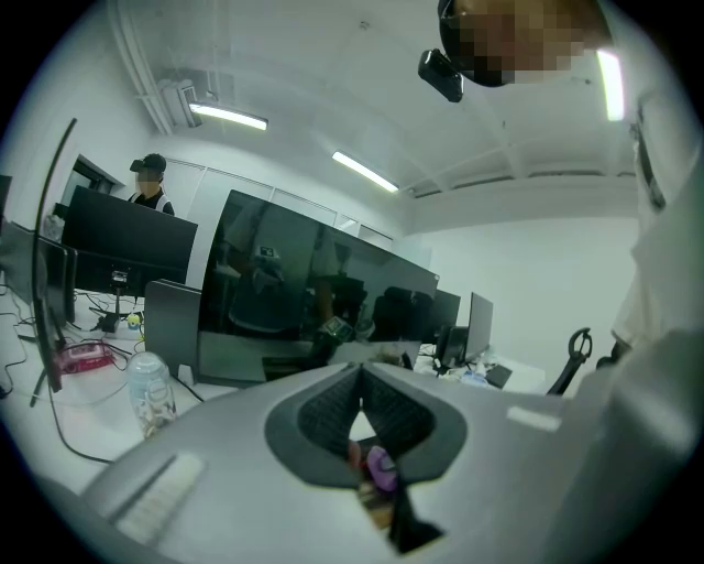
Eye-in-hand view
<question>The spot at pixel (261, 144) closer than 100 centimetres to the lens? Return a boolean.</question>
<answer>False</answer>
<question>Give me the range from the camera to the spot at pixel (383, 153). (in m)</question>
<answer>About 2.616 metres.</answer>
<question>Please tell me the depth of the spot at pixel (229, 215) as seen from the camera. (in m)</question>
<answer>About 0.233 metres.</answer>
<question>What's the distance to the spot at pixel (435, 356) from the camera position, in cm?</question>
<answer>About 88.7 centimetres.</answer>
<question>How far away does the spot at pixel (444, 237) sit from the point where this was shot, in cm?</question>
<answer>About 302.6 centimetres.</answer>
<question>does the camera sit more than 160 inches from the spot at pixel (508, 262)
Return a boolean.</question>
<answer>False</answer>
